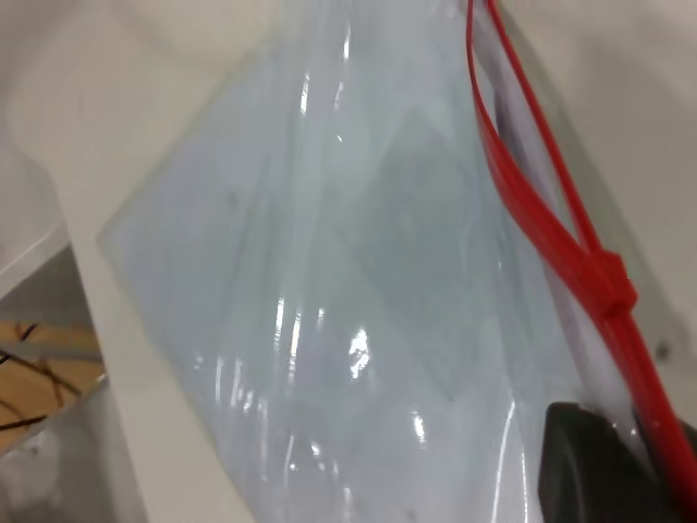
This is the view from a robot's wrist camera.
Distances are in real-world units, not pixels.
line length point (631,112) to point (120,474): 640 millimeters.
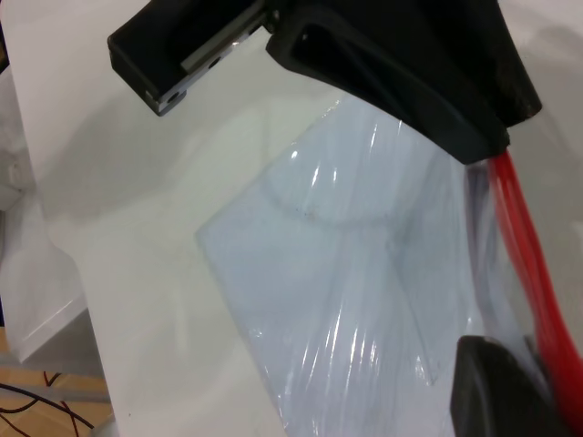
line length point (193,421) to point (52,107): 367 millimeters.
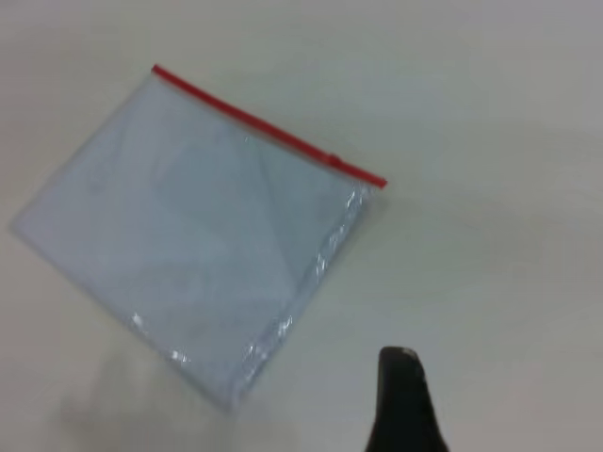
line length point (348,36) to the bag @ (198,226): 259 millimeters.
